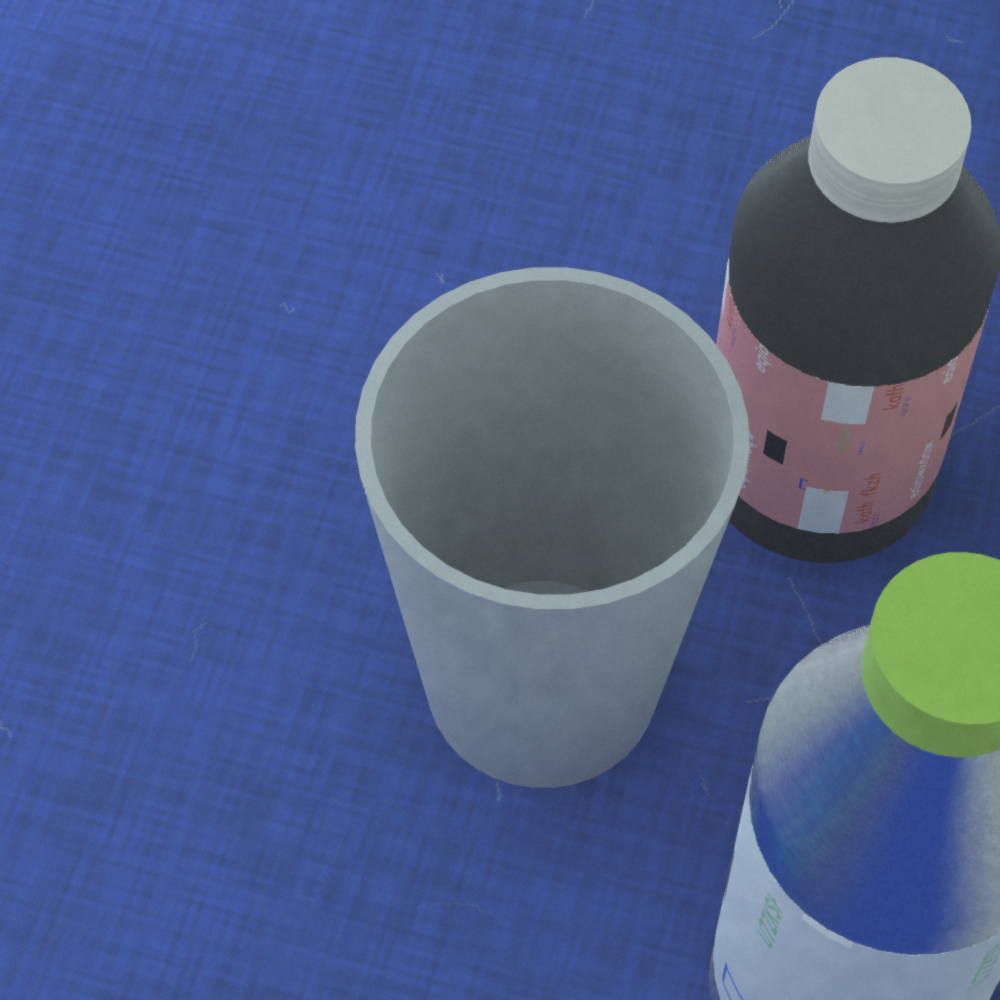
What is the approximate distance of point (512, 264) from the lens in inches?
26.18

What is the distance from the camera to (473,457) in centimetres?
57.1

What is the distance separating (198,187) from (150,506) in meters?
0.09

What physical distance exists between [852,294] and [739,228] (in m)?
0.03

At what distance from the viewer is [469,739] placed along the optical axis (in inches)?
22.96

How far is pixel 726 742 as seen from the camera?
0.60m

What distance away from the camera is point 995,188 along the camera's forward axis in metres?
0.68

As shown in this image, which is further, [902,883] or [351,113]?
[351,113]

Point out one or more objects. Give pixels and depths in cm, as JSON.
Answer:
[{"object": "cup", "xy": [549, 495], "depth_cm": 59.0}]

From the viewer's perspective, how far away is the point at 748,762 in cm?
60.2

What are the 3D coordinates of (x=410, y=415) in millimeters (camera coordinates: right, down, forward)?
(-18, -17, 539)

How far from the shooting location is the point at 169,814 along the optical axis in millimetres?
596

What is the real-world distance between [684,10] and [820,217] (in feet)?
0.60

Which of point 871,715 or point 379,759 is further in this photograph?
point 379,759

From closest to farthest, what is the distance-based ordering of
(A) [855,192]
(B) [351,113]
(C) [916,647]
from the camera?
(C) [916,647]
(A) [855,192]
(B) [351,113]

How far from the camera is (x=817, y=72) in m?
0.69

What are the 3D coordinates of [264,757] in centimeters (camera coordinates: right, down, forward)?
(-5.2, 5.7, 60.2)

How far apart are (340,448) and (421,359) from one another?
112 millimetres
